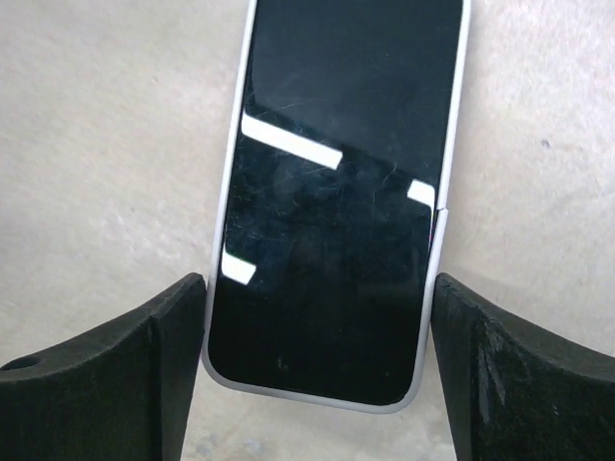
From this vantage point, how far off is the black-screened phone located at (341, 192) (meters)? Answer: about 0.140 m
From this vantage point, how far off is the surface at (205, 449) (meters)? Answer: about 0.200 m
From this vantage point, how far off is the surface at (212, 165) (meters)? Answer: about 0.177 m
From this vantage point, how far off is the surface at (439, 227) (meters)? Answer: about 0.135 m
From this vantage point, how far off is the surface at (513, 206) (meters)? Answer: about 0.160 m
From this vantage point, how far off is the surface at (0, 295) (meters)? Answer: about 0.205 m
